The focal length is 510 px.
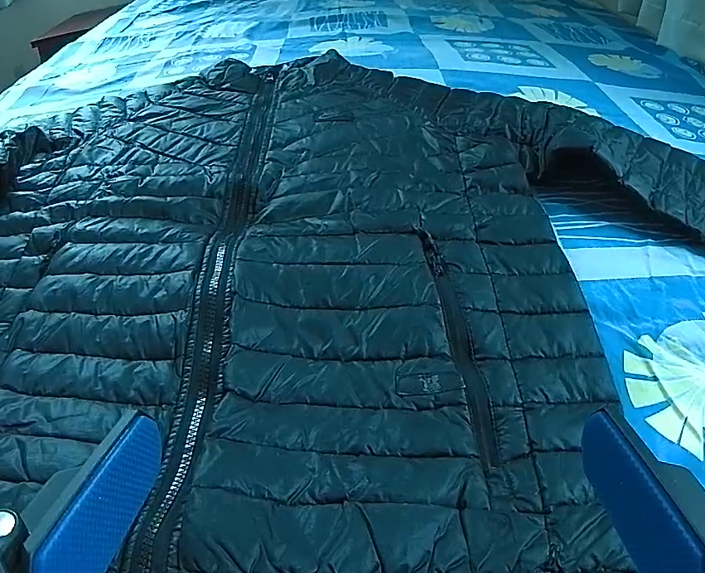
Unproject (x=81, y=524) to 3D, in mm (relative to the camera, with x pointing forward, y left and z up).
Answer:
(77, 50, -44)

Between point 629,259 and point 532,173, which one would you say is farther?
point 532,173

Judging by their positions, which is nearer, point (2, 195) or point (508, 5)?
point (2, 195)

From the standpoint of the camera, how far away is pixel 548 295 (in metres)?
0.348

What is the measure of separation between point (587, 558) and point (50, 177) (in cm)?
56.1

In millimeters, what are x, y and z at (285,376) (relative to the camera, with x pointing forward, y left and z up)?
(296, 40, -53)

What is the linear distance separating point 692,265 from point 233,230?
0.398 metres

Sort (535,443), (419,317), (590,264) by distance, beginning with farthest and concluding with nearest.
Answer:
(590,264)
(419,317)
(535,443)

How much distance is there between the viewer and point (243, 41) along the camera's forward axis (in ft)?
2.849

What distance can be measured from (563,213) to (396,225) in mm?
162

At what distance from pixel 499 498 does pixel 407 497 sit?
4.7 centimetres

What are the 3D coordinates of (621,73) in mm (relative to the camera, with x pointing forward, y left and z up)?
(734, -460, 365)

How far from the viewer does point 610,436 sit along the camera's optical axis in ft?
0.318

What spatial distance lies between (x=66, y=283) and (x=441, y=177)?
33.8cm

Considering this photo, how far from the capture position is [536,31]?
907 millimetres

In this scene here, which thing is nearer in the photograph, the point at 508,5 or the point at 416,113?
the point at 416,113

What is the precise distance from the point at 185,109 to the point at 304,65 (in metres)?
0.191

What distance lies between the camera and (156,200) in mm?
429

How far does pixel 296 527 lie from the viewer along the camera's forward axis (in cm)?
22.0

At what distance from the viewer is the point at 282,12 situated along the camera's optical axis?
1038 mm

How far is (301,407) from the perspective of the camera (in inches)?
11.06

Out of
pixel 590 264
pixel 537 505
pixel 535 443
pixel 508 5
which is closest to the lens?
pixel 537 505

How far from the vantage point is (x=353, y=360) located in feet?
1.017
